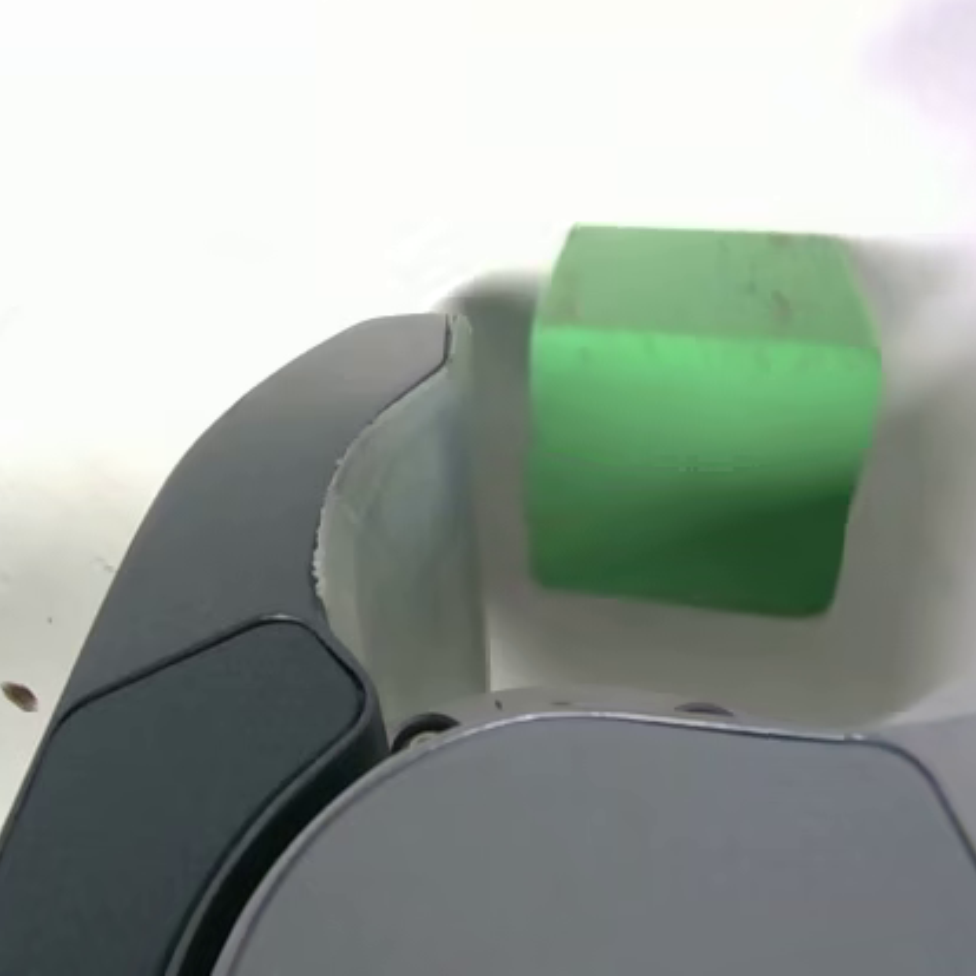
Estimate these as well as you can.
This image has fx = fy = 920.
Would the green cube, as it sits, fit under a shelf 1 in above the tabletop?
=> no
